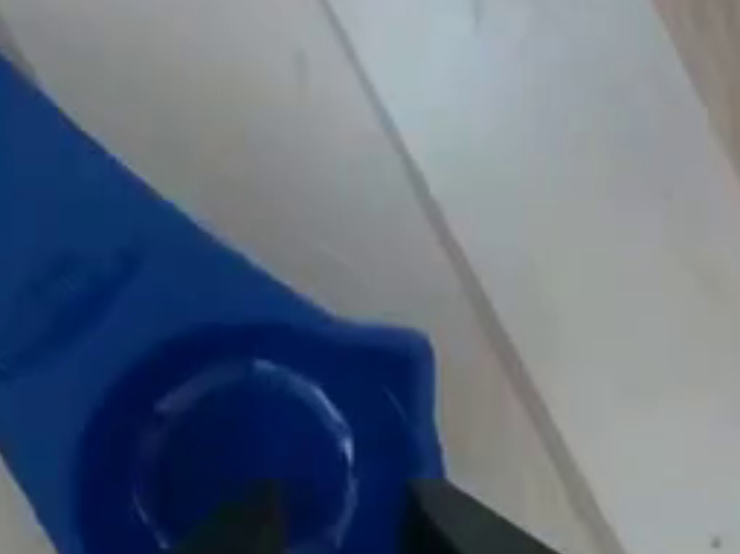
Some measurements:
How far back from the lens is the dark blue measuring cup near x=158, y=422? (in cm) About 13.1 cm
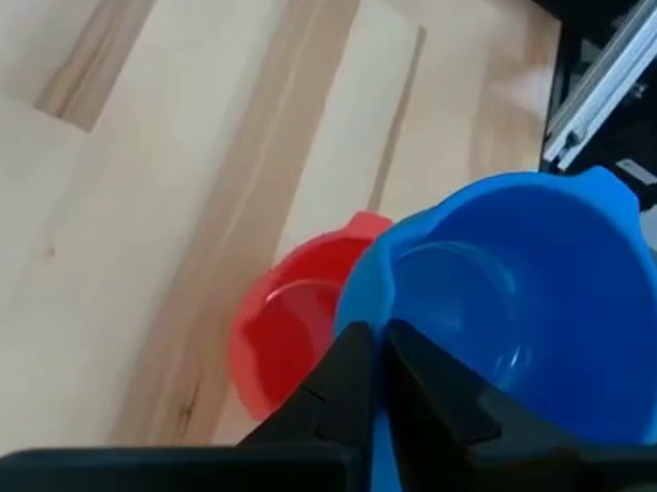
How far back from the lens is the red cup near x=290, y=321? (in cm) About 18.7 cm
